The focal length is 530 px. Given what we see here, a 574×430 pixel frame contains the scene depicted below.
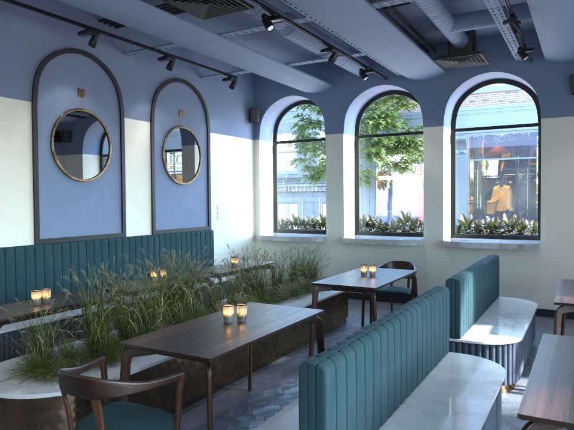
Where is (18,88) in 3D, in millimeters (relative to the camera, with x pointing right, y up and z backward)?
(-2805, 1321, -5534)

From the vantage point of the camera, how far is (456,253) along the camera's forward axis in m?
7.82

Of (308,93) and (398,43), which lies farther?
(308,93)

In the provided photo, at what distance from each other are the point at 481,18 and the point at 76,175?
4.98 meters

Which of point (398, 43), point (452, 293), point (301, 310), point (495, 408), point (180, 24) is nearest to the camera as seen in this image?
point (495, 408)

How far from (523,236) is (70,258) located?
6.18 metres

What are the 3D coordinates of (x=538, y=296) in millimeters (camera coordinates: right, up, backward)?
(3426, -1119, -7307)

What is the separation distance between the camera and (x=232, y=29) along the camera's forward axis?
7112 mm

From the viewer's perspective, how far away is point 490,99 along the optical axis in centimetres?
799

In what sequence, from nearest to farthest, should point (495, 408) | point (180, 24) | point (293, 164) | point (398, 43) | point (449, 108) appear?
point (495, 408)
point (180, 24)
point (398, 43)
point (449, 108)
point (293, 164)

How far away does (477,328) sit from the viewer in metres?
4.79

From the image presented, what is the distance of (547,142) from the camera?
7197 millimetres

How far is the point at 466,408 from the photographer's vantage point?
2.96 m

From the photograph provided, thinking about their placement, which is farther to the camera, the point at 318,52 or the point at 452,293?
the point at 318,52

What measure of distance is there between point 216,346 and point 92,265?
12.1 feet

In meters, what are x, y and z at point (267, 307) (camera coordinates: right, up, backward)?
(-0.16, -0.74, -4.27)

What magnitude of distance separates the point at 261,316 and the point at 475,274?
7.27ft

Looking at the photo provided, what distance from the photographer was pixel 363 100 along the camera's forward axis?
28.8 feet

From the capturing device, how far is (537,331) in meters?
6.48

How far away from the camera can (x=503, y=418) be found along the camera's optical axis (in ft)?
12.9

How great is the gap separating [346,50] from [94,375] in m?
5.64

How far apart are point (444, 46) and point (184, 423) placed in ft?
21.0

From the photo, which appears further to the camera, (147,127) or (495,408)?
(147,127)
